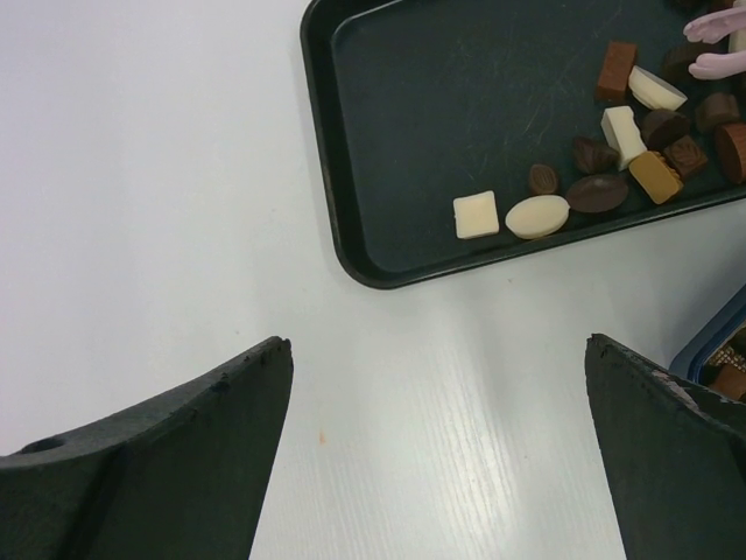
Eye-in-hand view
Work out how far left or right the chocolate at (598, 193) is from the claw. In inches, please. right 3.9 inches
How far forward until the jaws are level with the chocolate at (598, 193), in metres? 0.157 metres
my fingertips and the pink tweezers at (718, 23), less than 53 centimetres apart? yes
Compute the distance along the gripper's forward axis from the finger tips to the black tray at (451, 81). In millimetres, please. 264 millimetres
